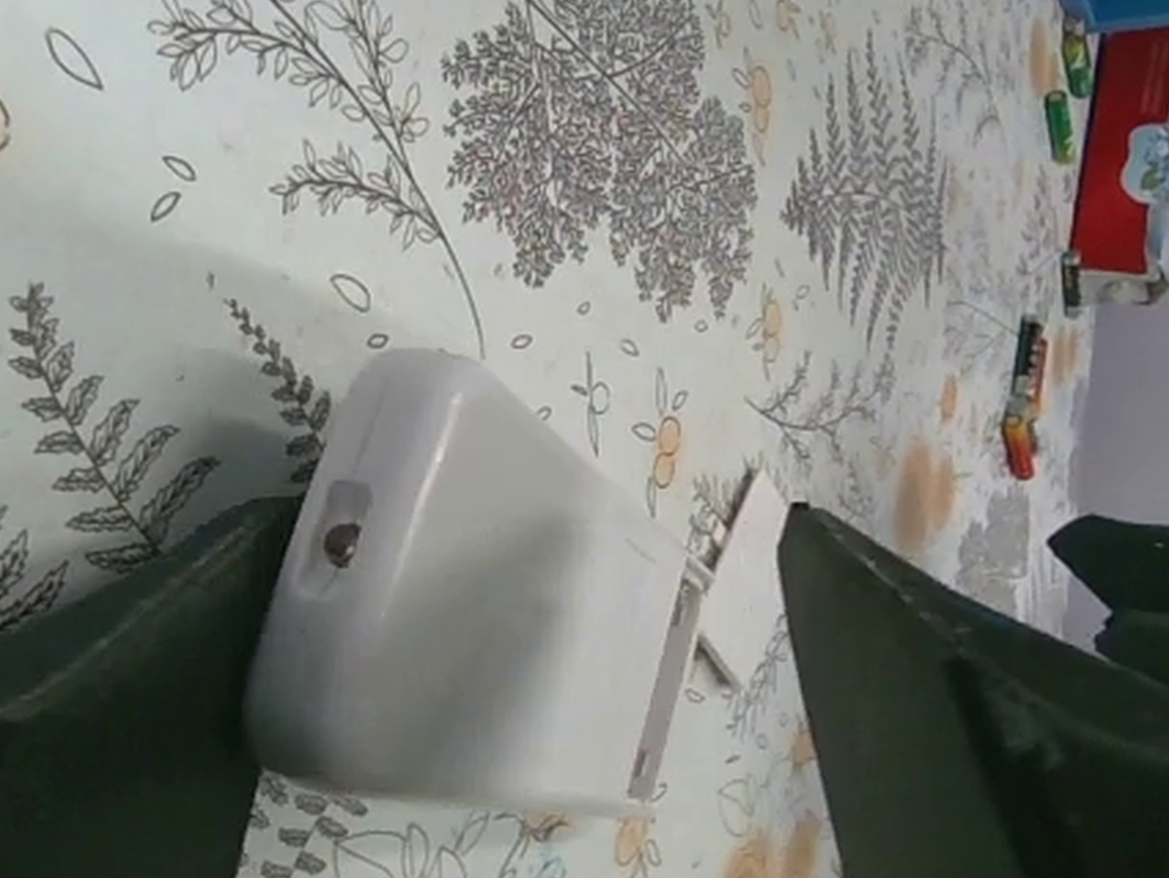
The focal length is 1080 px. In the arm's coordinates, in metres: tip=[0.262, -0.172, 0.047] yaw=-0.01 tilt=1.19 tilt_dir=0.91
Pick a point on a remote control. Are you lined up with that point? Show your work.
Remote control: pixel (489, 624)
Going straight down, the gripper lands at: (536, 532)
Offset right in the picture ≈ -0.010 m
Offset up in the picture ≈ -0.010 m
Picture right, in the arm's axes = (cos(yaw), sin(yaw)) = (cos(-0.01), sin(-0.01)) = (1.000, -0.010)
Picture up, in the arm's axes = (-sin(yaw), cos(yaw)) = (0.010, 1.000)
Move = offset right * picture right + offset up * picture up = -0.010 * (1.000, -0.010) + (-0.010) * (0.010, 1.000) = (-0.010, -0.010) m
Target = tip + move = (0.262, -0.172) + (-0.010, -0.010) = (0.252, -0.182) m
Length of the move = sqrt((-0.010)^2 + (-0.010)^2) = 0.014 m
Lined up (within 0.02 m)? 0.014 < 0.02, so yes
